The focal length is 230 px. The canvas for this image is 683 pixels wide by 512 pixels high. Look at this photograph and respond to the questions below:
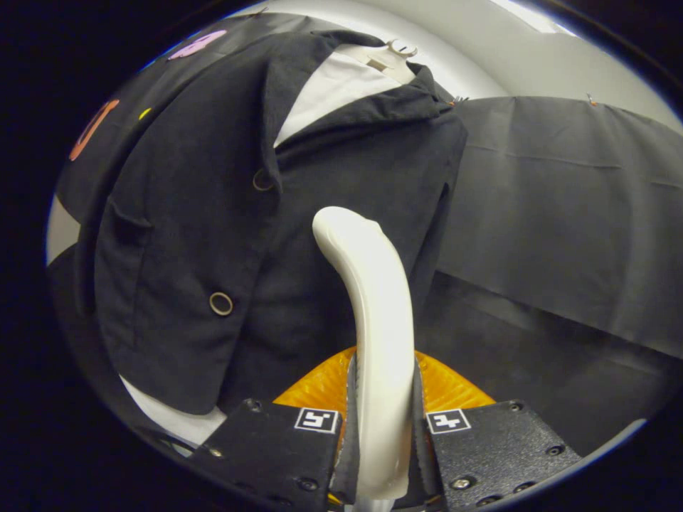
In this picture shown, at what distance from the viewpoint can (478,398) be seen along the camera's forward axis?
0.066 meters

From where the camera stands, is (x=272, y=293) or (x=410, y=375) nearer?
(x=410, y=375)

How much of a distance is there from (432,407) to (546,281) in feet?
1.178

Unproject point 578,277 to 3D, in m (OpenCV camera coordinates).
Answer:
(0.368, 0.040, 0.212)

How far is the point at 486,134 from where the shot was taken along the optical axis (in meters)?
0.456

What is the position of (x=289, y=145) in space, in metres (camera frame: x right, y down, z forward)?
(-0.046, -0.099, 0.159)

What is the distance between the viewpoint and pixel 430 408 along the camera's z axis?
6.8 centimetres

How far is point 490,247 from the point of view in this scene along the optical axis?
0.374m

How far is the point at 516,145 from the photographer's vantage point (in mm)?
367

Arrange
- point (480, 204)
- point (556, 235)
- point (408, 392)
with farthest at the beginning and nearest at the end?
point (480, 204) → point (556, 235) → point (408, 392)

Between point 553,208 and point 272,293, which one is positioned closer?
point 272,293

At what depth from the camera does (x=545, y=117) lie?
29.3 centimetres

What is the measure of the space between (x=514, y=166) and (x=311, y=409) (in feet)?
1.897

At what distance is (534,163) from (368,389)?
1.812ft

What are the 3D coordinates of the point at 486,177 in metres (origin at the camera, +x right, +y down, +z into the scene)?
(0.325, -0.216, 0.424)

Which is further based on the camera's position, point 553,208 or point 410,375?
point 553,208

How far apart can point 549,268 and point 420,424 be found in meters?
0.381

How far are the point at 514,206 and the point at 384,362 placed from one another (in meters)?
0.440

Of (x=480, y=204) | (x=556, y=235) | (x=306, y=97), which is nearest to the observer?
(x=306, y=97)

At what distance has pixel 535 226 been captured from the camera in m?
0.303

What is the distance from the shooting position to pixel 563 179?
0.259 metres

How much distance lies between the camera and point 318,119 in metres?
0.157

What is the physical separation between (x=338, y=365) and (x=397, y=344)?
0.036 m
